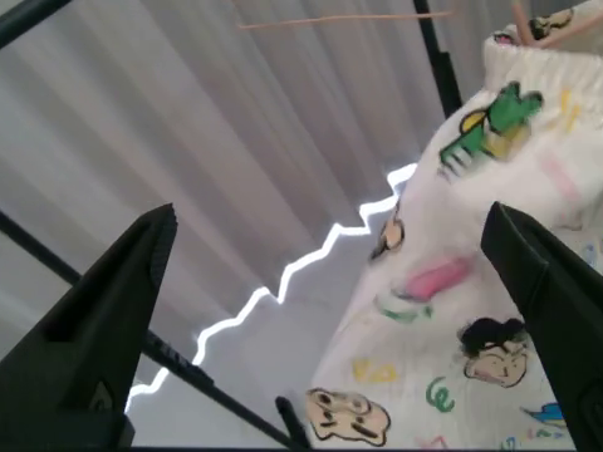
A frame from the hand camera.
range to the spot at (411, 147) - 1.7 meters
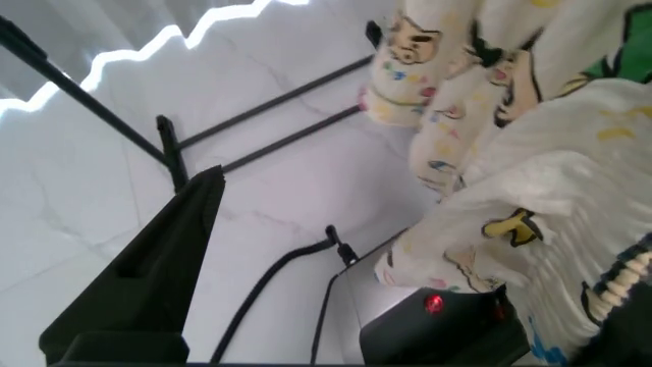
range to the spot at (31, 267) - 0.9 meters
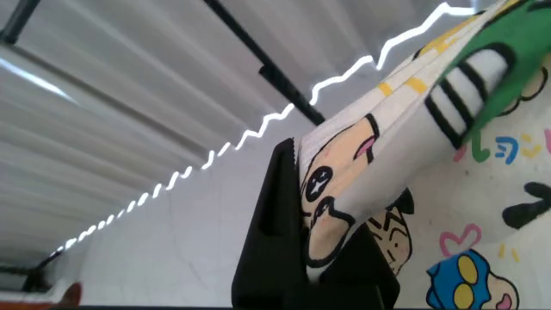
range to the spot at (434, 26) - 1.2 meters
